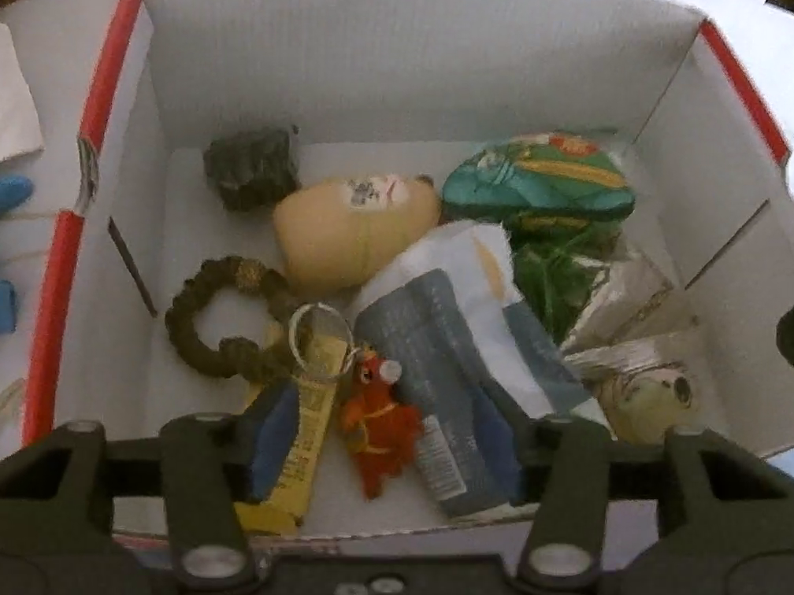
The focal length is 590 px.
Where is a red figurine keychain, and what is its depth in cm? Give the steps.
Pixel: (383, 424)
Edge pixels: (354, 361), (399, 474)
Size in the image = sqrt((399 - 354)**2 + (474 - 361)**2) = 122 px
Real size ~ 4.8 cm
Distance = focal length * real size / size in the image = 590 * 4.8 / 122 = 23.2 cm
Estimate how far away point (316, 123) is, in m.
0.299
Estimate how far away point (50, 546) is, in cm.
5.5
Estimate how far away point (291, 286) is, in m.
0.247
